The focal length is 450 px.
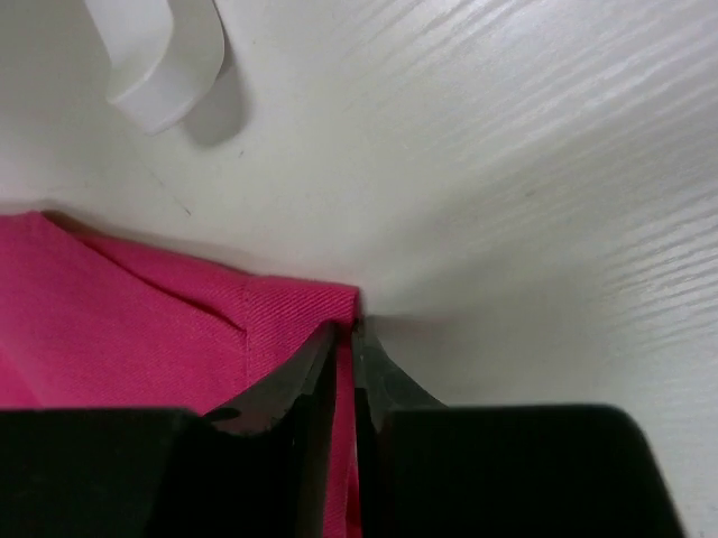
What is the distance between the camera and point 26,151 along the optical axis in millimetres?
194

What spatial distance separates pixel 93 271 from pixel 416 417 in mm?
195

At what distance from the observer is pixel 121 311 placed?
0.614 ft

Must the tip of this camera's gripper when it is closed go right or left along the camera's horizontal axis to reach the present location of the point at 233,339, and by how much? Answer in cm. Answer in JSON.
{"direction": "left", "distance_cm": 4.2}

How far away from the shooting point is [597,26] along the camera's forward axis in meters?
0.099

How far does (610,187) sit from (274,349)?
0.116 metres

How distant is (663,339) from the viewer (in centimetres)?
11.8

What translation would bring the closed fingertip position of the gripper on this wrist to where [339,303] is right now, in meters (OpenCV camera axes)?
(-0.002, -0.009, -0.003)

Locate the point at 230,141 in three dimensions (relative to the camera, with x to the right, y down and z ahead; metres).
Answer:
(-0.044, -0.044, 0.149)

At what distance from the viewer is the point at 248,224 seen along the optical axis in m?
0.159

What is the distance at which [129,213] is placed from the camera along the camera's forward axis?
0.596 ft

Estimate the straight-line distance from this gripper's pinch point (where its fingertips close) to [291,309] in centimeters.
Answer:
2.0

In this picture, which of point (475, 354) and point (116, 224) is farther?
point (116, 224)

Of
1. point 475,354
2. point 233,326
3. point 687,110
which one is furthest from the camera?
point 233,326

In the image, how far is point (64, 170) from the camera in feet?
0.617

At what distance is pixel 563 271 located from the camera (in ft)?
0.400

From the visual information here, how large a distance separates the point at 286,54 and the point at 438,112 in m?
0.049

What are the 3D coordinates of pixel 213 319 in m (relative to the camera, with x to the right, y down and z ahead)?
(-0.056, 0.018, 0.167)

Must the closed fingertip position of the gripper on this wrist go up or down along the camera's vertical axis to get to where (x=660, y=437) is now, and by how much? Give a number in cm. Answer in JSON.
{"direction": "down", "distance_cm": 3.0}

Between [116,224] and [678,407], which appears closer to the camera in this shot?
[678,407]

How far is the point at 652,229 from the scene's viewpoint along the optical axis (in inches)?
4.32

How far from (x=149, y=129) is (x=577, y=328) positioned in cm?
13.9

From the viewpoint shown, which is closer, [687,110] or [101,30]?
[687,110]

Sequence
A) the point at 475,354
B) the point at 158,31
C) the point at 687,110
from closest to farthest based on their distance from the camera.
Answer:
the point at 687,110
the point at 158,31
the point at 475,354

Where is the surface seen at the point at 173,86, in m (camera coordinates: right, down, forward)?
(-0.053, -0.053, 0.125)

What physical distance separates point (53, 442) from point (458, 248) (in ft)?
0.373

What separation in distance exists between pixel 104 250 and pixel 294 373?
0.433ft
